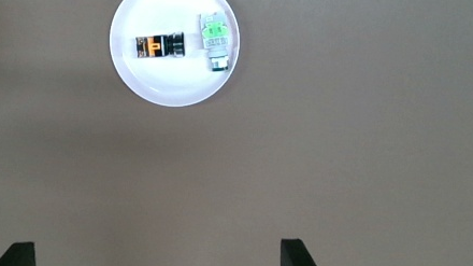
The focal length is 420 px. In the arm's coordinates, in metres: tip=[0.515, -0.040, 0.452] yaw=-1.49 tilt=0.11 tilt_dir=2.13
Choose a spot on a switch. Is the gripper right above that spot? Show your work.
Switch: pixel (159, 44)
Where the gripper would land: (204, 86)
Error right in the picture ≈ -0.059 m
Error up in the picture ≈ 0.062 m
Picture right, in the arm's axes = (cos(yaw), sin(yaw)) = (cos(-1.49), sin(-1.49)) = (0.081, -0.997)
Picture up, in the arm's axes = (-sin(yaw), cos(yaw)) = (0.997, 0.081)
Move = error right · picture right + error up · picture up = -0.059 · (0.081, -0.997) + 0.062 · (0.997, 0.081) = (0.057, 0.064) m
Target = tip + move = (0.515, -0.040) + (0.057, 0.064) = (0.572, 0.024) m
Distance to move = √(0.057² + 0.064²) = 0.086 m
Lined up (within 0.02 m)? 0.086 ≥ 0.02, so no
